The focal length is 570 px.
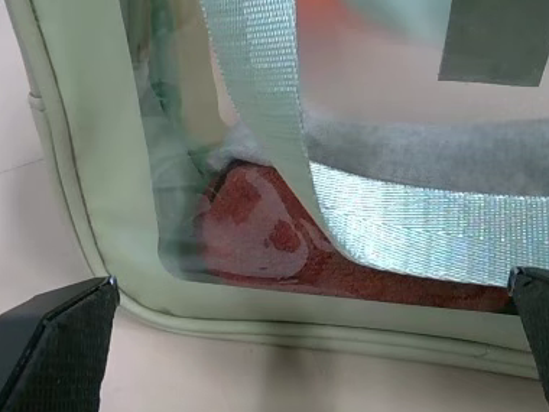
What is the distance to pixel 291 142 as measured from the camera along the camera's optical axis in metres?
0.12

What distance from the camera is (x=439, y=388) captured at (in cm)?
15.5

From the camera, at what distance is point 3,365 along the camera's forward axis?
0.215ft

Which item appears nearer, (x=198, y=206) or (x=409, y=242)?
(x=409, y=242)

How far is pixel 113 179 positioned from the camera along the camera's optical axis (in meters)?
0.16

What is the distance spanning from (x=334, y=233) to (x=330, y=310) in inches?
1.28

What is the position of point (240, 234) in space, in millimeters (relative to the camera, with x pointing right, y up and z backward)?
(-10, -9, -172)

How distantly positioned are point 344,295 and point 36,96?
0.10 meters

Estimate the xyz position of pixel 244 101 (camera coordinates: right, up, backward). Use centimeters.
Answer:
(-0.6, 2.2, -12.3)

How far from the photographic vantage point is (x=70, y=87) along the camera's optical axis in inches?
5.62

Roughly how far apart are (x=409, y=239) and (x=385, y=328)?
0.04 meters

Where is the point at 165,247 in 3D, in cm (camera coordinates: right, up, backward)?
(-3.3, -1.3, -17.1)

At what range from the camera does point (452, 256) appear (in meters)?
0.14

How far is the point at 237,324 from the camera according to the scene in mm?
176

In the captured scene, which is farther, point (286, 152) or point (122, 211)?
point (122, 211)

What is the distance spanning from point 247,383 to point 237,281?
3.0cm

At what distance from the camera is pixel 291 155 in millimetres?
126

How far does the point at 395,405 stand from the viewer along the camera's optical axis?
15.3 cm

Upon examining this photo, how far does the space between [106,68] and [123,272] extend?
0.06 metres

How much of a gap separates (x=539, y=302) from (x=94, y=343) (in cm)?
7.2

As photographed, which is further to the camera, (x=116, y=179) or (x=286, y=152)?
(x=116, y=179)
